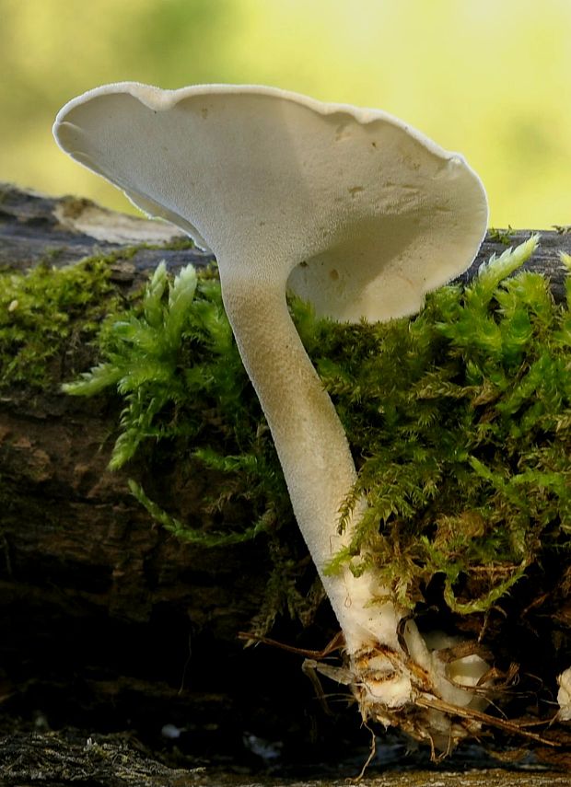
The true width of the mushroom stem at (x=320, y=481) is 0.006 m.
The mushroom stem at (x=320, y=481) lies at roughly 0.098 m from the camera.
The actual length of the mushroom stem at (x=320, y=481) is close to 0.043 m.
